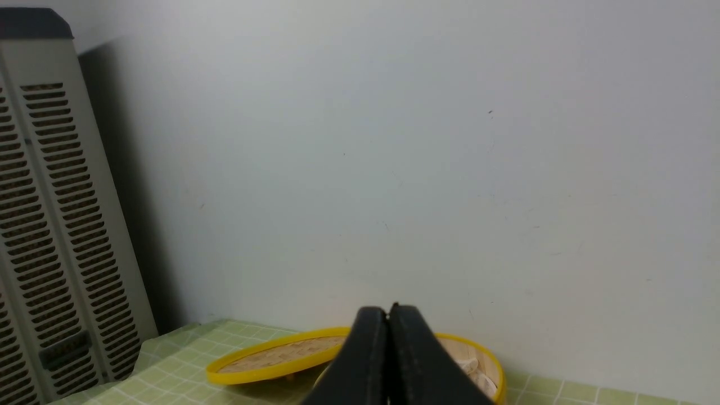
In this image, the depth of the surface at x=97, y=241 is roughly 42.9 inches.
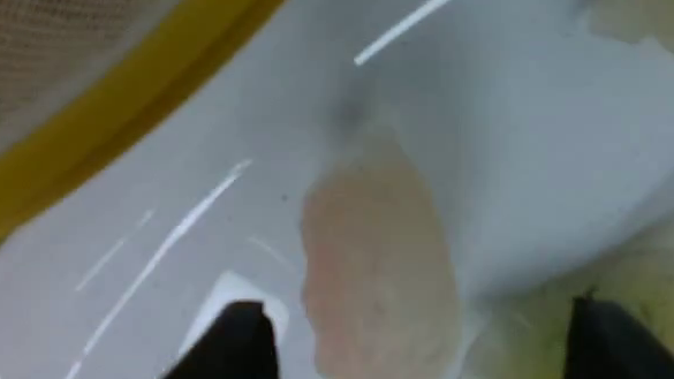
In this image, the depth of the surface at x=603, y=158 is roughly 6.4 inches.
